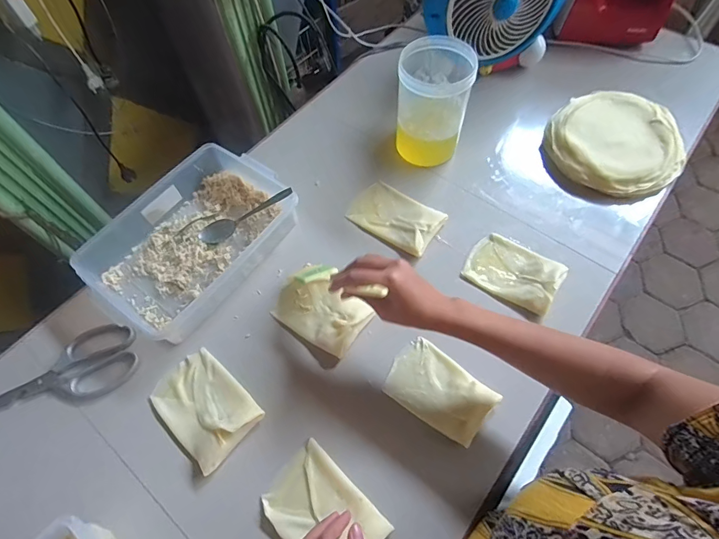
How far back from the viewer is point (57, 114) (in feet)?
2.744

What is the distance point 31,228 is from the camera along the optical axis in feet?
2.504

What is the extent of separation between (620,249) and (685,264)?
122.8 cm

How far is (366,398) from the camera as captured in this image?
504 millimetres

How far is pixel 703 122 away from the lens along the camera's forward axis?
2.426ft

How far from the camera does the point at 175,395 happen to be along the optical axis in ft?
1.681

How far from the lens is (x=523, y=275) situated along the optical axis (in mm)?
567

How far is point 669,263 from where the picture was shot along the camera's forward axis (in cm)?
148.9

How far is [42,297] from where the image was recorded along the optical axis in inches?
41.47

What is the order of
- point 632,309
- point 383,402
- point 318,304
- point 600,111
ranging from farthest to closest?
1. point 632,309
2. point 600,111
3. point 318,304
4. point 383,402

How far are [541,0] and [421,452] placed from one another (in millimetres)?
749

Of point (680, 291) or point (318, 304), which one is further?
point (680, 291)

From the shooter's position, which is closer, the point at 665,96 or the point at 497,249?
the point at 497,249

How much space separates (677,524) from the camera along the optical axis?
214 mm

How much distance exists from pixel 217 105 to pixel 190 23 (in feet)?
0.739

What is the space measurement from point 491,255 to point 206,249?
1.412 feet

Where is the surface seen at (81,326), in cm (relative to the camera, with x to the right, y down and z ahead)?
(-38.8, 7.9, 55.2)

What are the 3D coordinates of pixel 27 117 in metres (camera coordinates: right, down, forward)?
(-0.670, -0.307, 0.799)

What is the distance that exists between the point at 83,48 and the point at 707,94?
47.05 inches

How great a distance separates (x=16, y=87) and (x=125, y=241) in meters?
0.464

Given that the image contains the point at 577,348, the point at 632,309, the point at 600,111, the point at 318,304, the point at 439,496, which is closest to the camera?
the point at 577,348

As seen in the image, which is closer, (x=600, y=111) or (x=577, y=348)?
(x=577, y=348)

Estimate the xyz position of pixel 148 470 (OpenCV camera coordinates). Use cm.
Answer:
(-25.4, 24.1, 47.6)
